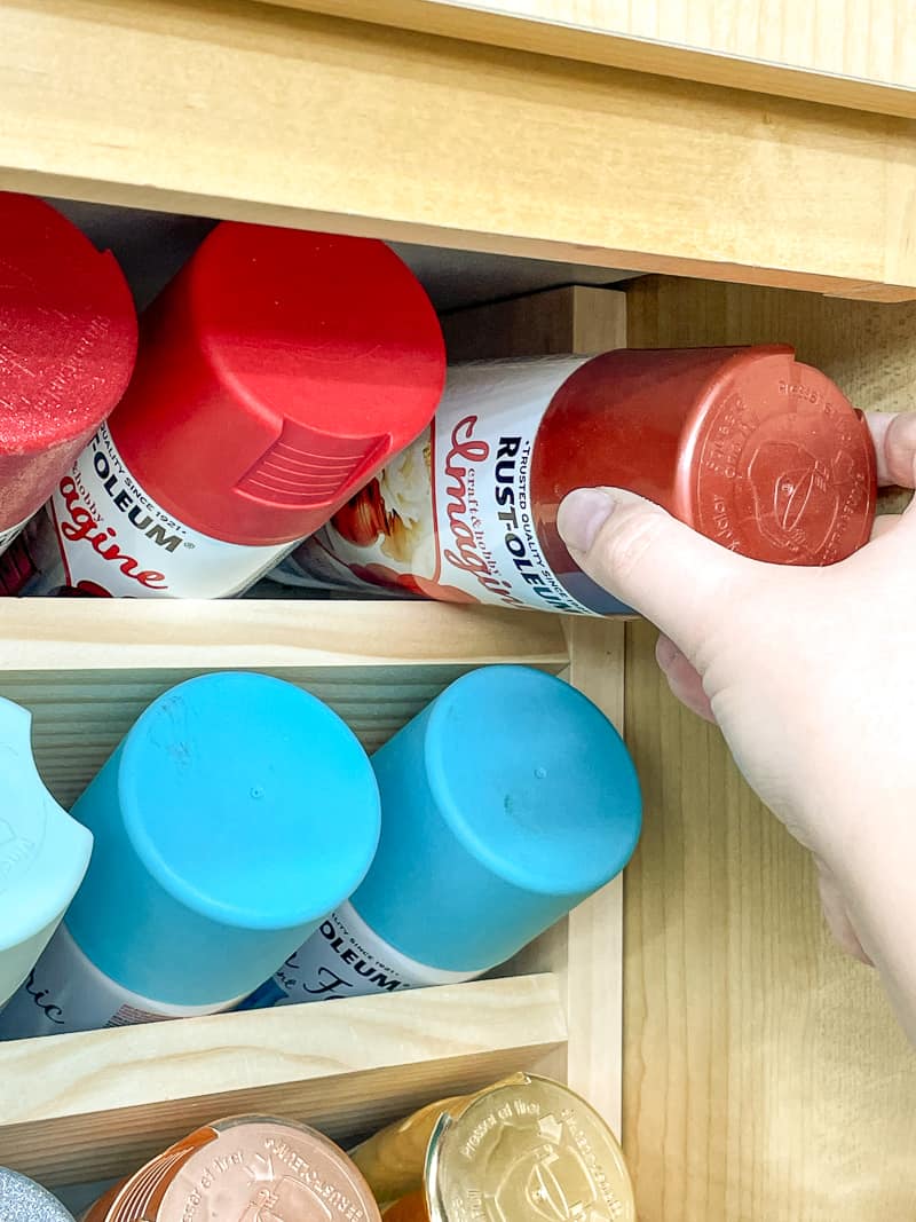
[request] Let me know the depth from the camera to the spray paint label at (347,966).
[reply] About 0.60 m
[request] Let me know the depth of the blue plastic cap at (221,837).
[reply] About 0.54 m
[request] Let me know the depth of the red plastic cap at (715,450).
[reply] About 0.50 m
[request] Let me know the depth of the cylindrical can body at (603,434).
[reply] About 0.52 m
